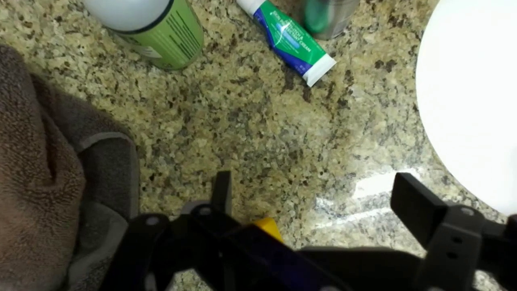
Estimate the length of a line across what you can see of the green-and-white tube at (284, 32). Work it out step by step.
Actual span ≈ 3.4 cm
Endpoints: (270, 46), (295, 22)
Apparent span = √((295 − 270)² + (46 − 22)²) = 35 px
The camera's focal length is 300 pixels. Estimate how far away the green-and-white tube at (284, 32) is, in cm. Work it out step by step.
Depth = focal length × actual span / apparent span = 300 × 3.4 / 35 = 29.1 cm
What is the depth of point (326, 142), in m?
0.30
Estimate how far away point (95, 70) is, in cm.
32.5
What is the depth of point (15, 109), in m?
0.22
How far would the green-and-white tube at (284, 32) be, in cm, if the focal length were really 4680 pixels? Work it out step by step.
Depth = focal length × actual span / apparent span = 4680 × 3.4 / 35 = 454.6 cm
